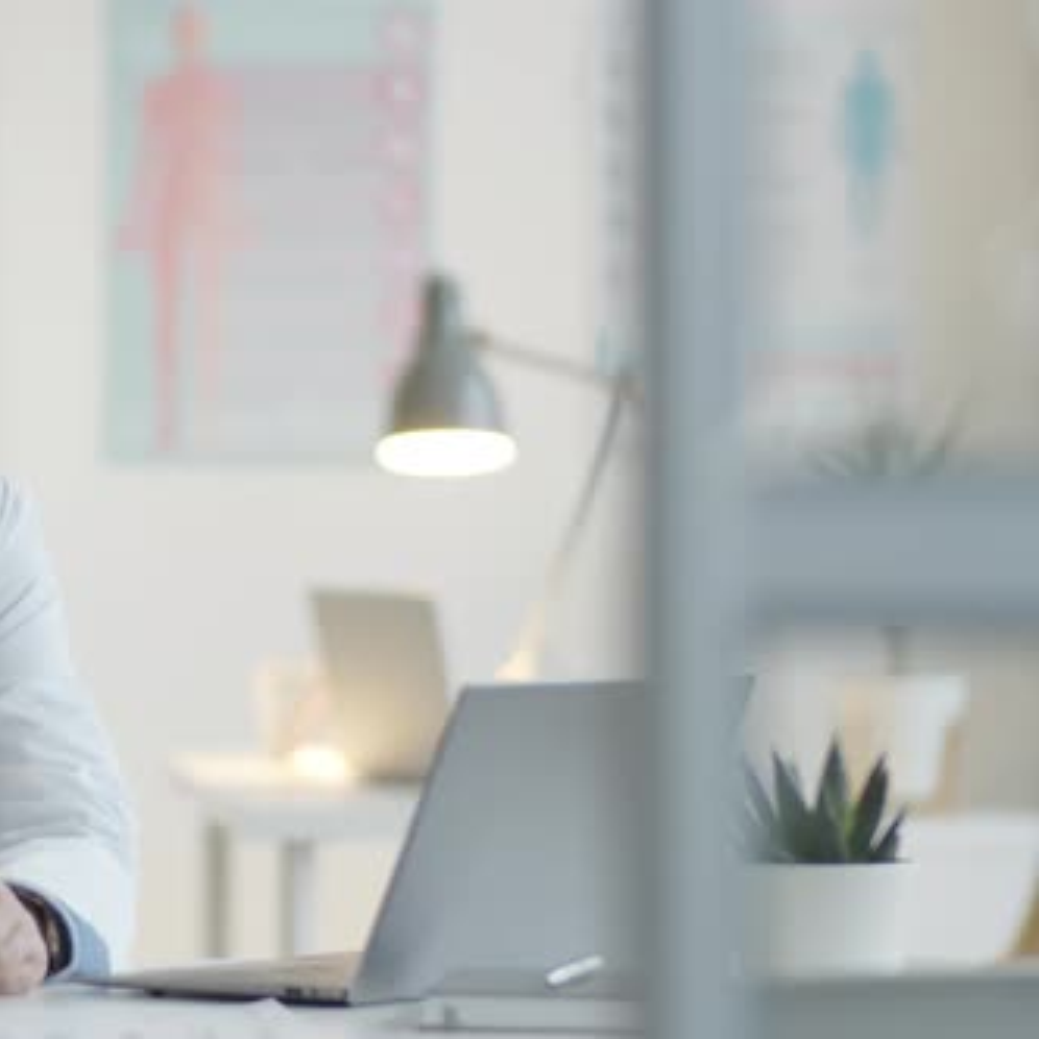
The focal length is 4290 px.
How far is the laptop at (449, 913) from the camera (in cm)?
277.4
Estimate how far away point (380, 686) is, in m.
4.908
